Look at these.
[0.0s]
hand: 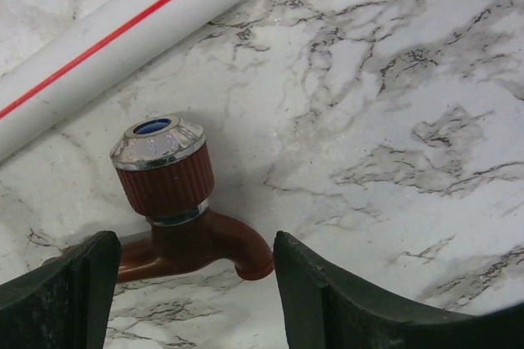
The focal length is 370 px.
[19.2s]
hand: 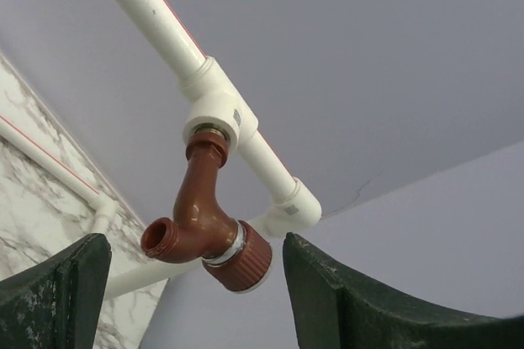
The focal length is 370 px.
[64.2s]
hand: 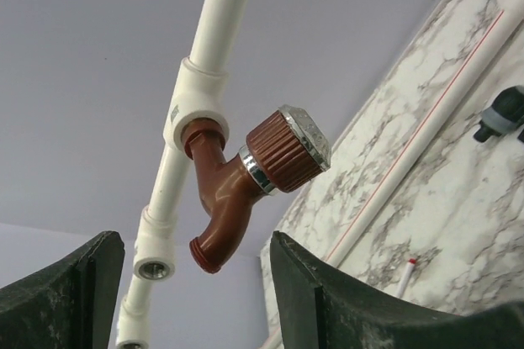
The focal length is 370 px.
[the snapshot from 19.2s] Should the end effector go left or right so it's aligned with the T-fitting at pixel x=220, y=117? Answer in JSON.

{"estimate": "right"}

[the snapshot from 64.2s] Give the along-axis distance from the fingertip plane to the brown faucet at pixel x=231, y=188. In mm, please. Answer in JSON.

{"estimate_mm": 34}

